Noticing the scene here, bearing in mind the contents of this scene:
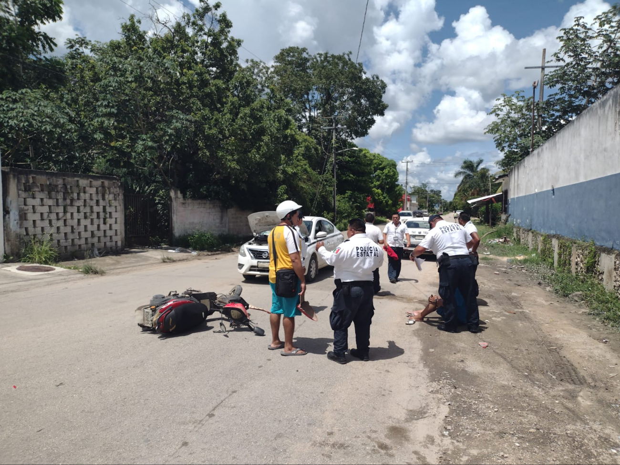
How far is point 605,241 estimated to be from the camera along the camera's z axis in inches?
358

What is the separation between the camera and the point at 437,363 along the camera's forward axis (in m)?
5.06

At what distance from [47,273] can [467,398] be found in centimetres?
1114

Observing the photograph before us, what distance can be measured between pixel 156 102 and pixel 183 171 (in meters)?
3.78

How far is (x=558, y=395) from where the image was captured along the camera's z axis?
4266mm

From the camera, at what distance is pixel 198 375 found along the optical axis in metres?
4.50

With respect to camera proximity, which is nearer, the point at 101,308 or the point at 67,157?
the point at 101,308

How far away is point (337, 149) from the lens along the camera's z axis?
41.7 m

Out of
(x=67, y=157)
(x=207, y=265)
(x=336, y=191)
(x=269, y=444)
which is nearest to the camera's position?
(x=269, y=444)

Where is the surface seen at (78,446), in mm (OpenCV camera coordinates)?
(-1695, 1571, 3154)

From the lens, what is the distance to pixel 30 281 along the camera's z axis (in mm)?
10508

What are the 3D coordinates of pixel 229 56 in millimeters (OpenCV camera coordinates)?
(-3916, -8502, 20828)

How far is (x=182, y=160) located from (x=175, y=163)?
1.85 ft

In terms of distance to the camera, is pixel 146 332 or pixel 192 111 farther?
pixel 192 111

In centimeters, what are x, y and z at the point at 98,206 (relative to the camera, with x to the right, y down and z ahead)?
(-739, -92, 1502)

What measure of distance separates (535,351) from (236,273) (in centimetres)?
793

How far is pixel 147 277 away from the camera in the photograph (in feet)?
36.9

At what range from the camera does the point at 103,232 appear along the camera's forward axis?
15.2m

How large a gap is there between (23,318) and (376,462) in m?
6.28

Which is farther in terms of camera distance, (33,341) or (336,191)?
(336,191)

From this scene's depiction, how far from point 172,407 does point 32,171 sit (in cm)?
1182

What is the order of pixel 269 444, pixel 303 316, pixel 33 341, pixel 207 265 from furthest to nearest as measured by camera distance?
pixel 207 265
pixel 303 316
pixel 33 341
pixel 269 444

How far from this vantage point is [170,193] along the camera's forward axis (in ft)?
60.7
